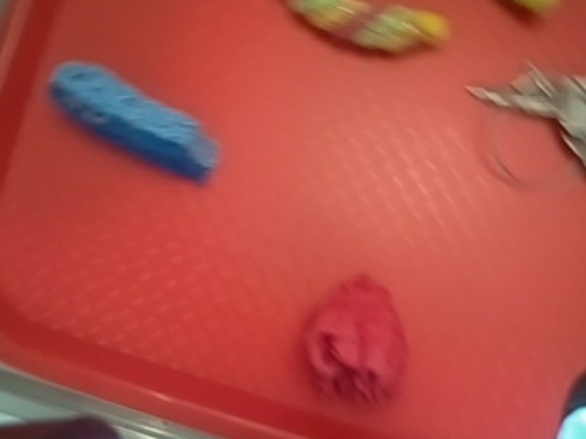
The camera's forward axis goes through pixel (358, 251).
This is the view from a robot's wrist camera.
Q: Estimate the camera-relative 3D coordinates of the red cloth ball. Units: cm. Axes: x forward, y left, z up.
A: 20.6, 0.0, -3.5
